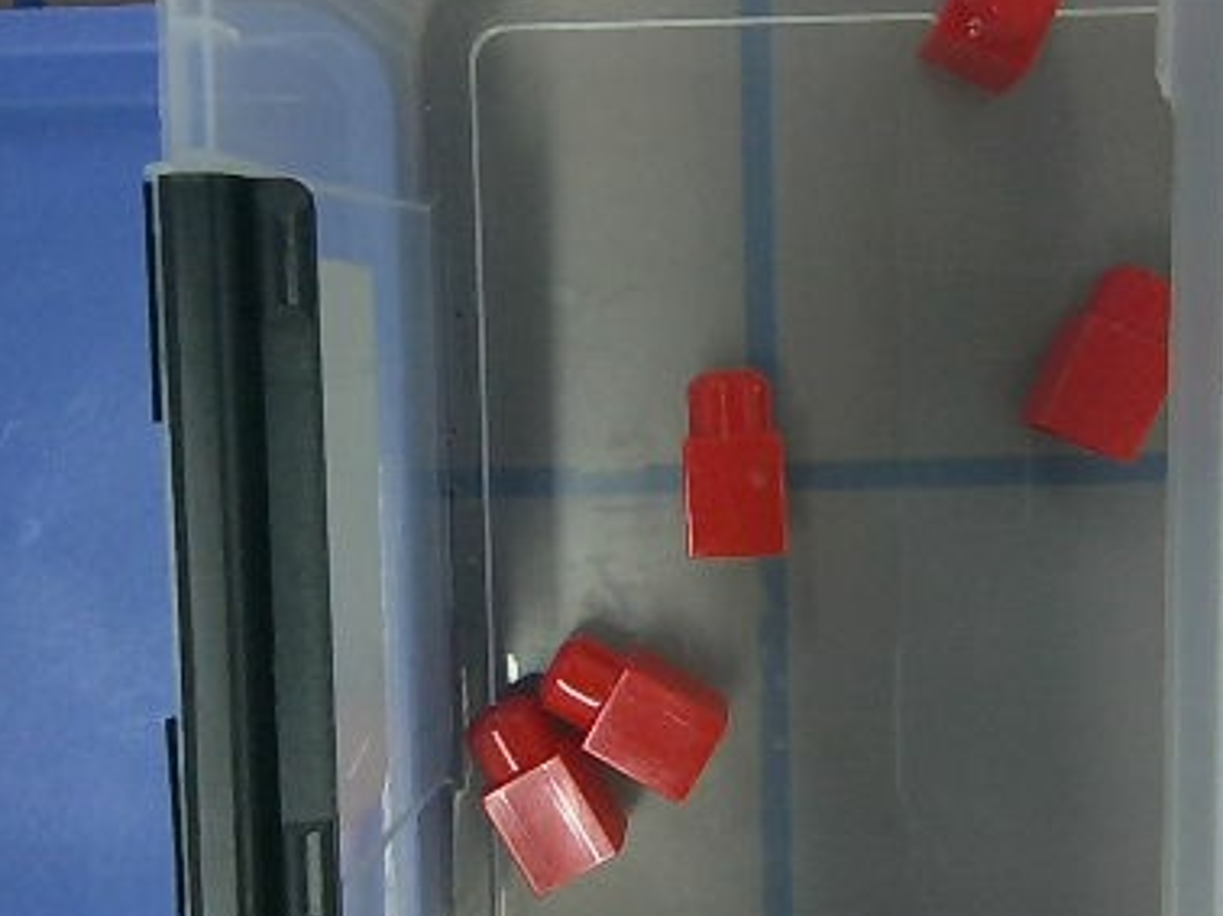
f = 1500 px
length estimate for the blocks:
59 millimetres
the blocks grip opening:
30 millimetres
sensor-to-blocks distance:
456 millimetres
